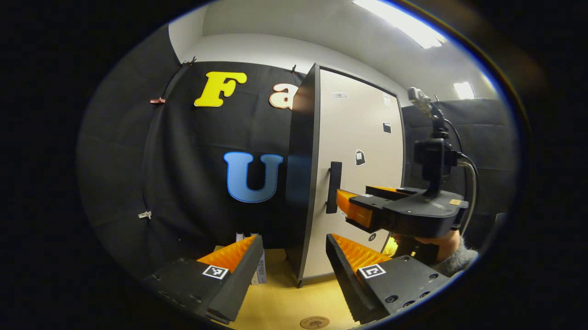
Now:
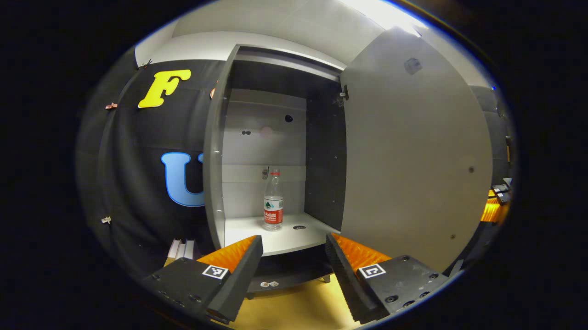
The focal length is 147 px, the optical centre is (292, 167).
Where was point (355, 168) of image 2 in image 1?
[402, 174]
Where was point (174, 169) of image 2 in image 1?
[237, 167]
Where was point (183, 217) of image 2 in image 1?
[240, 211]
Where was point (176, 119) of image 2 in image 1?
[238, 121]
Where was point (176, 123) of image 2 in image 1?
[238, 125]
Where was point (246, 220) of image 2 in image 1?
hidden
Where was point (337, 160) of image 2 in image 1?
hidden
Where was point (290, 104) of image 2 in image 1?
hidden
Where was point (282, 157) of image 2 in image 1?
hidden
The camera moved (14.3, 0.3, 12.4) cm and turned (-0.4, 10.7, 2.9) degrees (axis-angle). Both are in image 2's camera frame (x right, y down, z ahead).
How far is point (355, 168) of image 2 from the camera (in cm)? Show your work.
In image 1: (402, 174)
Lens distortion: too large to triangulate
Depth ~ 37.8 cm
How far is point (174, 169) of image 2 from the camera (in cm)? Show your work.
In image 1: (237, 167)
Lens distortion: too large to triangulate
Depth ~ 53.8 cm
